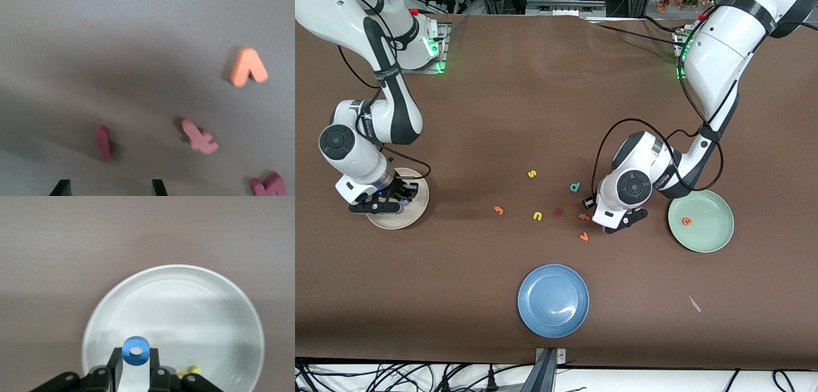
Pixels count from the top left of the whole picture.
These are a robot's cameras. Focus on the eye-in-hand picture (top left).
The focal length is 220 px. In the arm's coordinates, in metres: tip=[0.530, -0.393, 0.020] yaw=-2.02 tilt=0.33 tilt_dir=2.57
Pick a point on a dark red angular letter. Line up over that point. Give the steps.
Dark red angular letter: at (268, 187)
Where the gripper would land: (113, 166)
Gap right in the image ≈ 0.133 m
Gap up in the image ≈ -0.017 m
Image right, in the arm's axes = (cos(yaw), sin(yaw)) = (cos(-2.02), sin(-2.02)) = (-0.434, -0.901)
Image up, in the arm's axes = (-sin(yaw), cos(yaw)) = (0.901, -0.434)
Move = gap right * image right + gap up * image up = 0.133 * (-0.434, -0.901) + (-0.017) * (0.901, -0.434) = (-0.073, -0.112) m
New position = tip + move = (0.530, -0.393) + (-0.073, -0.112) = (0.457, -0.505) m
Length of the move = sqrt((-0.073)^2 + (-0.112)^2) = 0.134 m
Lined up already (within 0.02 m)? 0.134 >= 0.02, so no
